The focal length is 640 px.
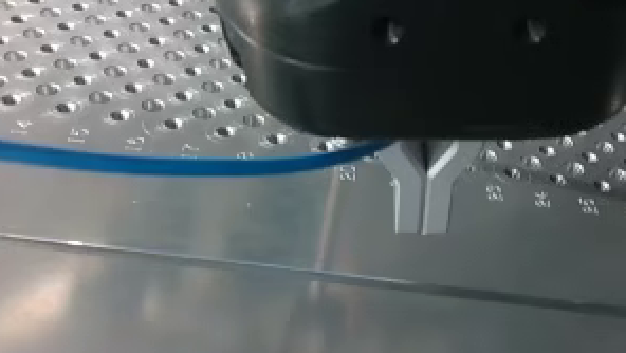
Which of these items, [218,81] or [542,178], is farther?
[218,81]

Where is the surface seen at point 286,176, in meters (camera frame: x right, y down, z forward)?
(-0.010, 0.000, 0.244)

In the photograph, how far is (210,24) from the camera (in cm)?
32.4

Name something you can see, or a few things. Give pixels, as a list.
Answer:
- blue cable (132, 163)

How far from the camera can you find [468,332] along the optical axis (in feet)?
0.648

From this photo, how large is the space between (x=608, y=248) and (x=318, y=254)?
0.112 meters

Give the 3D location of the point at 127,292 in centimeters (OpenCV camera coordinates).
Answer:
(-5.4, 3.4, 19.4)

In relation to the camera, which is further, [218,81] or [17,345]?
[218,81]

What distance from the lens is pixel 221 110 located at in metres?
0.271

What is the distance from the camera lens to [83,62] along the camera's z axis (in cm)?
28.3

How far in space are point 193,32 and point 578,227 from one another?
7.75 inches

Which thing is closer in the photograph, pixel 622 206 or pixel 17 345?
pixel 17 345

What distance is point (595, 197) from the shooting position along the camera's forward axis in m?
0.259

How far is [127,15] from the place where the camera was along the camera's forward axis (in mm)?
321

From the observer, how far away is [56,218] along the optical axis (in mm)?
213

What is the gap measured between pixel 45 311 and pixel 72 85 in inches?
4.48

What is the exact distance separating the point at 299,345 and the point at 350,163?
0.088m

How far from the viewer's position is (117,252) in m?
0.205
